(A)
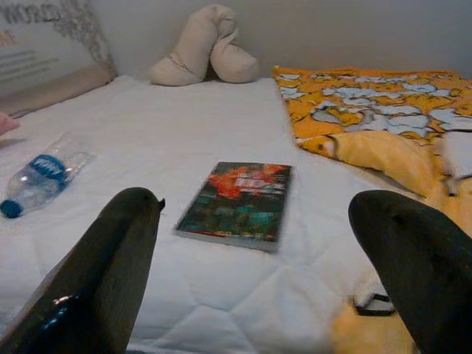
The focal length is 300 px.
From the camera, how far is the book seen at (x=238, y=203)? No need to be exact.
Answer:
~45 centimetres
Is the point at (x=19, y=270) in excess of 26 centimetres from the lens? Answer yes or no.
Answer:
yes
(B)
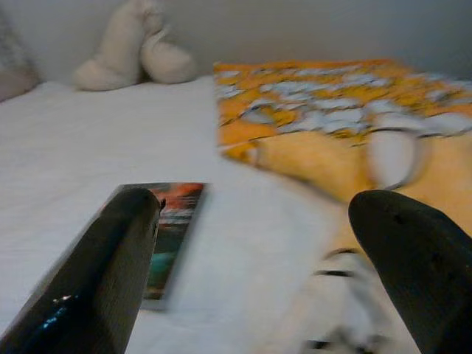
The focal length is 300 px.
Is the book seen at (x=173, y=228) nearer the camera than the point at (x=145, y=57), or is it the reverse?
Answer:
the book seen at (x=173, y=228)
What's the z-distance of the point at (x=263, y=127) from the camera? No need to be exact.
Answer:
~63 centimetres
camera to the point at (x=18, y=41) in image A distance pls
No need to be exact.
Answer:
~97 centimetres
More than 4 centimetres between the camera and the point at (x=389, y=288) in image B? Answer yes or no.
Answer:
yes
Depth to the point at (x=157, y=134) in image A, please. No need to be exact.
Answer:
~75 centimetres
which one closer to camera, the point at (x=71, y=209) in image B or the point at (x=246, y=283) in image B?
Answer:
the point at (x=246, y=283) in image B
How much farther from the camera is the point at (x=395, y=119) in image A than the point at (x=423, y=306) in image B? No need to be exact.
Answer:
68 centimetres
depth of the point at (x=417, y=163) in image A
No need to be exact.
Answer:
~46 centimetres
